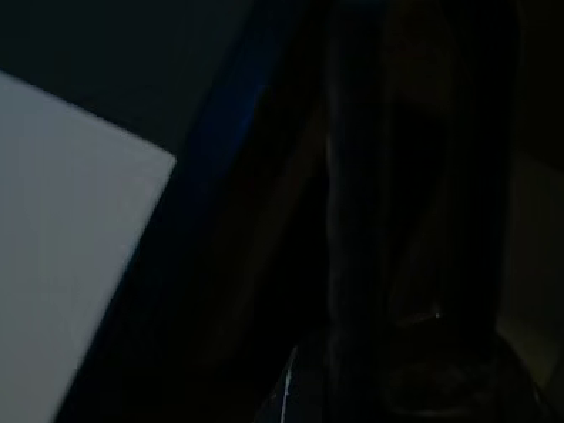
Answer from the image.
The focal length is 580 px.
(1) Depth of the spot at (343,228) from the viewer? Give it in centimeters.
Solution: It's roughly 6.6 cm from the lens.
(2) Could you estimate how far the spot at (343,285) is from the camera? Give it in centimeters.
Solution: The depth is 6.8 cm.
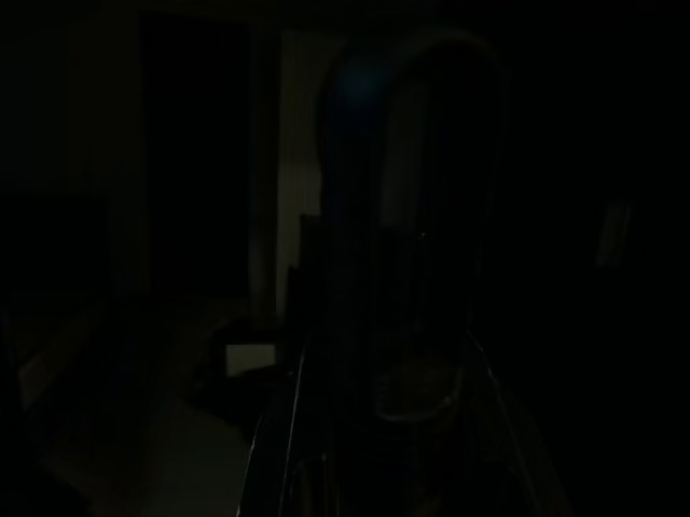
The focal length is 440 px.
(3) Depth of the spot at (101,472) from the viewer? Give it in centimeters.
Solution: It's roughly 86.5 cm from the lens.
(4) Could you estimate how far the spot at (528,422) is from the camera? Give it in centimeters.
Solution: The depth is 7.0 cm.
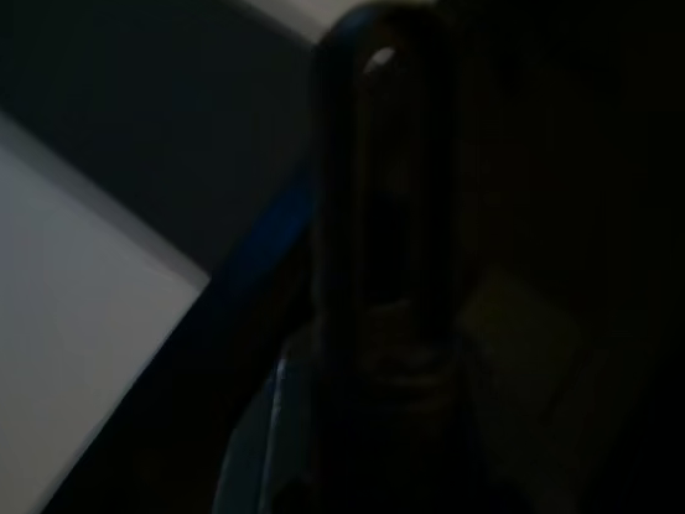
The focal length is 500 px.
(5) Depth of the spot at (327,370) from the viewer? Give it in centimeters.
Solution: It's roughly 7.4 cm from the lens.
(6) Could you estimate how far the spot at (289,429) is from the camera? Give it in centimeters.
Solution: The depth is 6.9 cm.
